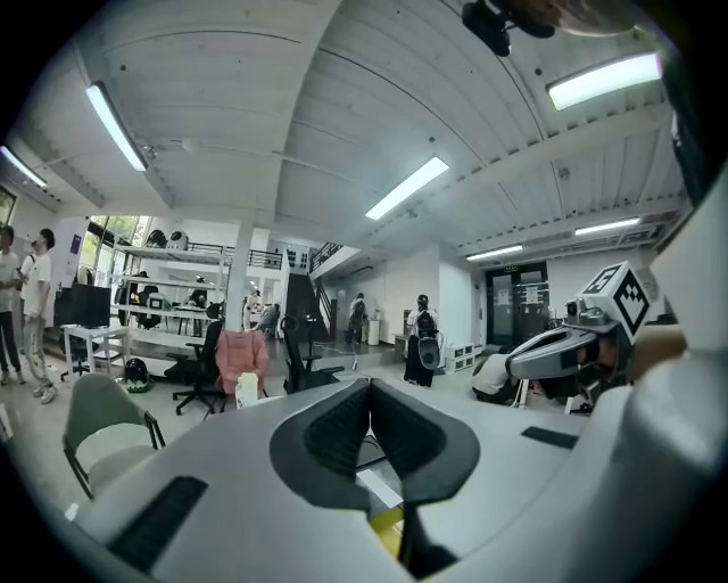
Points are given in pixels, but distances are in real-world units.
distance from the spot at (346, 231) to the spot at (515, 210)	3.1 metres
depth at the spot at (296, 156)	1.5 metres
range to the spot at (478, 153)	1.3 metres
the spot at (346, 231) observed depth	3.4 metres
